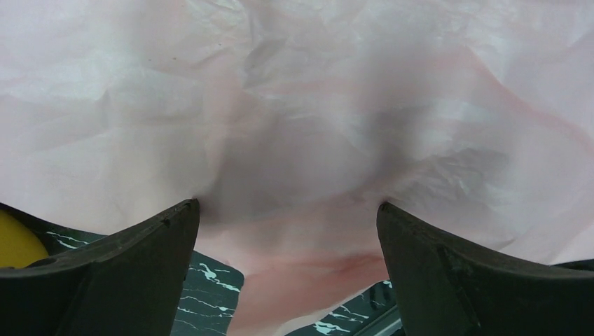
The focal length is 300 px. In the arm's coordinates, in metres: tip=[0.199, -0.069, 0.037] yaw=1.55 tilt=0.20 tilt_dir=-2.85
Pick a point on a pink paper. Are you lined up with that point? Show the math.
Pink paper: pixel (293, 110)
Where the gripper would land: (288, 194)
Gap right in the picture ≈ 0.002 m
Gap up in the picture ≈ 0.045 m
Picture right, in the arm's axes = (cos(yaw), sin(yaw)) = (cos(1.55), sin(1.55)) = (0.021, 1.000)
Picture up, in the arm's axes = (-sin(yaw), cos(yaw)) = (-1.000, 0.021)
Move = gap right · picture right + gap up · picture up = 0.002 · (0.021, 1.000) + 0.045 · (-1.000, 0.021) = (-0.045, 0.003) m
Target = tip + move = (0.199, -0.069) + (-0.045, 0.003) = (0.154, -0.066) m
Length of the move = √((-0.045)² + 0.003²) = 0.045 m
Lined up (within 0.02 m)? 0.045 ≥ 0.02, so no
